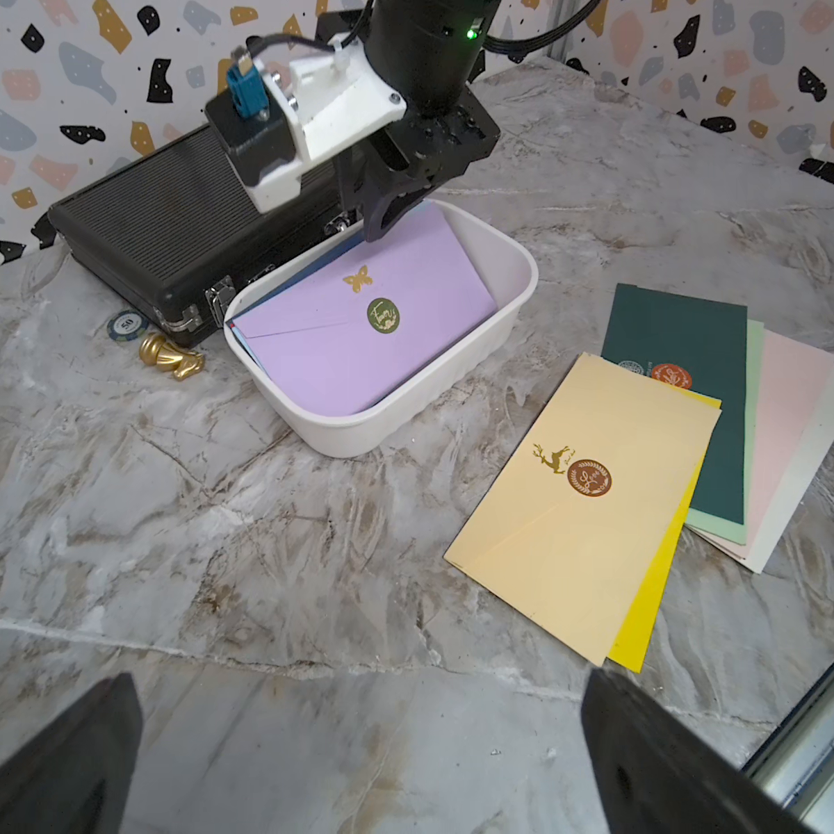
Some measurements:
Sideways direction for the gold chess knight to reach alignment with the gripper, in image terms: right.
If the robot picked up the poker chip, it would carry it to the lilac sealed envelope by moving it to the right in the frame.
